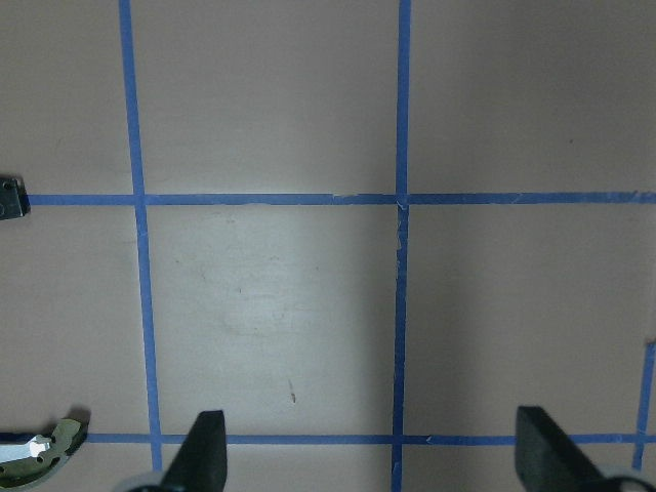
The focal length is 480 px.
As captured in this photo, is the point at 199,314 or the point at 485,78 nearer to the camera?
the point at 485,78

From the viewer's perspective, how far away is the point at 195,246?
44.2cm

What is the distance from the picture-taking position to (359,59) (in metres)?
0.41

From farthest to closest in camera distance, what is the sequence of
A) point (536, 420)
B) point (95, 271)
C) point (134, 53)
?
1. point (95, 271)
2. point (134, 53)
3. point (536, 420)

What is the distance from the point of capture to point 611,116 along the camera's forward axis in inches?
16.44

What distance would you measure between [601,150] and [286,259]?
299 millimetres

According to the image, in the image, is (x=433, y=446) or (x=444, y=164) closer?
(x=444, y=164)

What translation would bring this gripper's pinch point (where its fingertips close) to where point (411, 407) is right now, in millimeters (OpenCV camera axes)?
(67, 99, 307)

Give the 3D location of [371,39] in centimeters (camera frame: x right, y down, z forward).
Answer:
(3.5, -17.9, 40.9)

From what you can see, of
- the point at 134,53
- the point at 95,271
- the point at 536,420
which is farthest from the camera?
the point at 95,271

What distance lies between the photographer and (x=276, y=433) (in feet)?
1.55

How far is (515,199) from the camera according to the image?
431 mm

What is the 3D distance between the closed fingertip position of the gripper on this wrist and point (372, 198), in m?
0.29

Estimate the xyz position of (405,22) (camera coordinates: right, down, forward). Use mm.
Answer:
(64, -193, 406)

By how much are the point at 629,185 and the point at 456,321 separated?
19.8cm

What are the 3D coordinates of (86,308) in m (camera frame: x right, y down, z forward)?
(-0.233, 0.057, 0.453)

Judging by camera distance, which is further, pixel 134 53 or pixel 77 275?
pixel 77 275

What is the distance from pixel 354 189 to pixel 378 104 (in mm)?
77

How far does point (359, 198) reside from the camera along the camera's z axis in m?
0.43

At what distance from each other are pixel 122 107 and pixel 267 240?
0.568 ft

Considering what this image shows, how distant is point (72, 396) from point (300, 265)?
0.26 metres

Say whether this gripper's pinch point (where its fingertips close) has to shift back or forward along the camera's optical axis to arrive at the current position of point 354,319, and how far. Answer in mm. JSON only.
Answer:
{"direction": "forward", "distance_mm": 292}

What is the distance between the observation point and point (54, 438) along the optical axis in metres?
0.45

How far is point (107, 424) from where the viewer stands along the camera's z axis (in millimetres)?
474

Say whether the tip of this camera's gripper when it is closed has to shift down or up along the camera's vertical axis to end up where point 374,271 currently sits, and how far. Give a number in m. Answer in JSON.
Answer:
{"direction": "up", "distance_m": 0.036}

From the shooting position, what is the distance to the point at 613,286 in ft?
1.46

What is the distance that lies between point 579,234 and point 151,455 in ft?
1.54
